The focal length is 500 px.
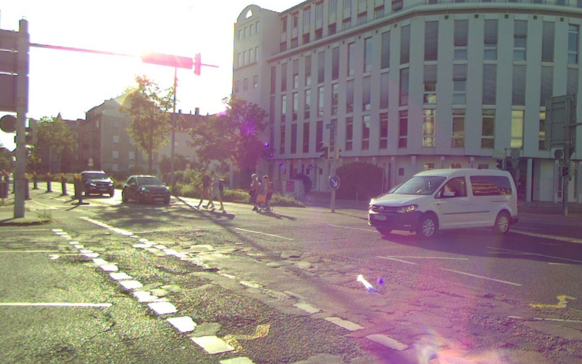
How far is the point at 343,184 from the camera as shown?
45.0m

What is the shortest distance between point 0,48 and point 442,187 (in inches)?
586

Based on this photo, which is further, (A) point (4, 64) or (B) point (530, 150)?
(B) point (530, 150)

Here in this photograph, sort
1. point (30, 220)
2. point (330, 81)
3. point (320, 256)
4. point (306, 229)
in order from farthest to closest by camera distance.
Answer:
point (330, 81)
point (30, 220)
point (306, 229)
point (320, 256)

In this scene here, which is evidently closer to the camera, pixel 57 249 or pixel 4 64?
pixel 57 249

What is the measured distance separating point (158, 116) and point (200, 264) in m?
38.4

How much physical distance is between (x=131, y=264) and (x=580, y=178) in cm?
4669

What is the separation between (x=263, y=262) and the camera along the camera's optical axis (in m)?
8.35

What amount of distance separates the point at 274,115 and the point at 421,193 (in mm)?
48945

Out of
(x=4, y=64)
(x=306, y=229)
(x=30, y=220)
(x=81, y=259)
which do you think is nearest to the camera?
(x=81, y=259)

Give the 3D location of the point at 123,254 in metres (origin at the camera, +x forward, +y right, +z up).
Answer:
(8.94, -2.98, -1.23)

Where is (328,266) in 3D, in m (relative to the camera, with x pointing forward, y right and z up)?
(8.10, 0.60, -1.30)

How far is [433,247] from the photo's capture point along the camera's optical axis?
10246 mm

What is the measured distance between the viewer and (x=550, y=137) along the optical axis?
101 feet

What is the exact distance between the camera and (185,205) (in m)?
22.3

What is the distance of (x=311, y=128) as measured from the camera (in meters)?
54.9

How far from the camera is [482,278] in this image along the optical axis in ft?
24.1

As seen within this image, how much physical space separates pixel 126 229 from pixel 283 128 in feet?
155

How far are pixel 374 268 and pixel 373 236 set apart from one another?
436cm

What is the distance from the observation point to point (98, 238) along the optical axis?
35.6 feet

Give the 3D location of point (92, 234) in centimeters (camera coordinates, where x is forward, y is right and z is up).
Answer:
(1183, -465, -117)

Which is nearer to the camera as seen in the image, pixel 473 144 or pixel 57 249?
pixel 57 249

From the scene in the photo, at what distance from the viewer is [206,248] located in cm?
970
